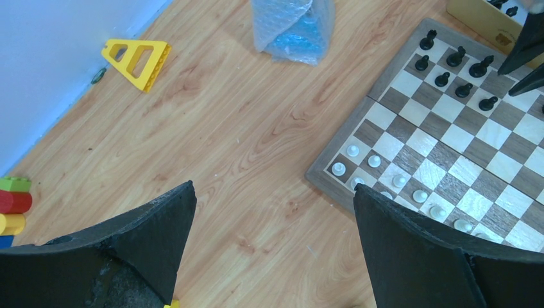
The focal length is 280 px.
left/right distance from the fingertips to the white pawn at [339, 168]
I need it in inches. 3.3 inches right
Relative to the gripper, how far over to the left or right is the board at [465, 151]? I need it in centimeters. 23.9 centimeters right
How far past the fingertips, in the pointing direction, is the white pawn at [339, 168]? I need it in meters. 0.140 meters
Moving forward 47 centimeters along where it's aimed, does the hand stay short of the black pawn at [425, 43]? nope
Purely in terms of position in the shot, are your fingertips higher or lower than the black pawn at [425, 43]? lower
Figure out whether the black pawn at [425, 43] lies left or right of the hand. right
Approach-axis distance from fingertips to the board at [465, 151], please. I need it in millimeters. 145 millimeters
